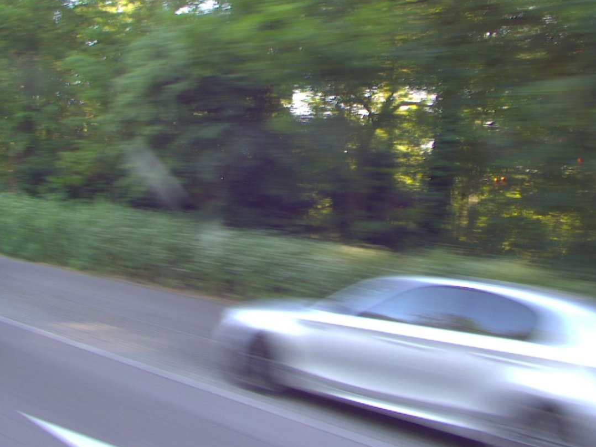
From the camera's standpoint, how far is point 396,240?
44.6 ft

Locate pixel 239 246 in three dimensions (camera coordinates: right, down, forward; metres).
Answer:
(-1.25, 0.46, 11.46)

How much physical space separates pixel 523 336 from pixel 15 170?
20712 mm

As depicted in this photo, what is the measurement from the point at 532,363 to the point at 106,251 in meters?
10.9

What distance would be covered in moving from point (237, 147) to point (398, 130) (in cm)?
370

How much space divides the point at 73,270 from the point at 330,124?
7383mm

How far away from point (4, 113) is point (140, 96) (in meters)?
10.2

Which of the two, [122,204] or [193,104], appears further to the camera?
[122,204]

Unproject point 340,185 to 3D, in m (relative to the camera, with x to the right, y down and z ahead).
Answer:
(1.06, -0.93, 13.89)

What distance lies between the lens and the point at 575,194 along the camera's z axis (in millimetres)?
7565

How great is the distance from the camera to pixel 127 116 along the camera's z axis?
38.7 feet

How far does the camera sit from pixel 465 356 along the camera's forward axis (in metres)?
4.45

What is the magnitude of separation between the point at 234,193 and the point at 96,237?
11.9 feet

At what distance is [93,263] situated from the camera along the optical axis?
1296cm

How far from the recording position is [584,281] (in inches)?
340

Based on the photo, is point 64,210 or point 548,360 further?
point 64,210

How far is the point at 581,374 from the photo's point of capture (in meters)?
4.11

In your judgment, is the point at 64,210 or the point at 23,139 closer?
the point at 64,210

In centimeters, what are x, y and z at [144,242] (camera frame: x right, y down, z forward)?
(-359, 43, 1258)

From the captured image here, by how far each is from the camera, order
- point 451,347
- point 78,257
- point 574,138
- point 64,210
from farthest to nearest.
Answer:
point 64,210 > point 78,257 > point 574,138 > point 451,347

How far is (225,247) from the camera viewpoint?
37.5 feet

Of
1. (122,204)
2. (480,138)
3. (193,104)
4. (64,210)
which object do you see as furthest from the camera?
(64,210)

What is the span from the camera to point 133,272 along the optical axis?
12857 millimetres
